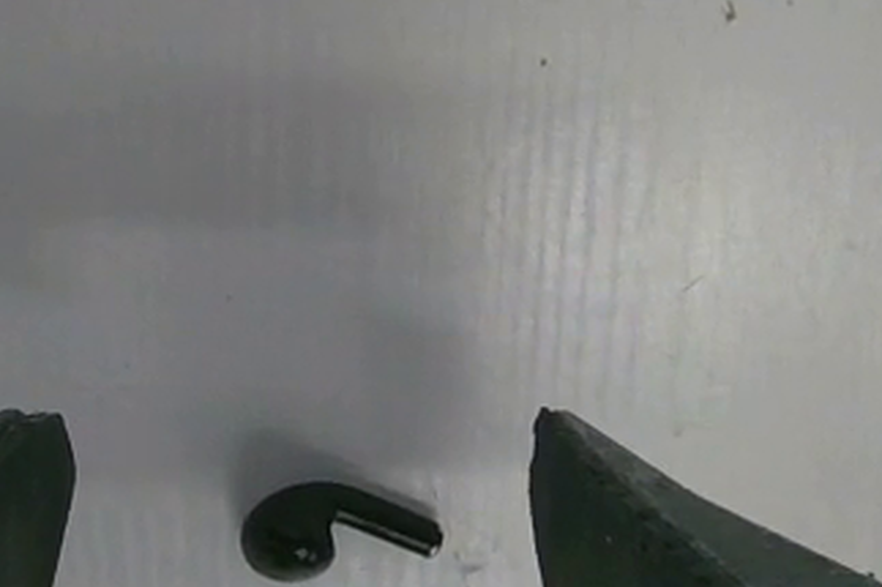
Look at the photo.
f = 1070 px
From the end effector fingertips to the earbud at (288, 528) it is 3.1 cm.
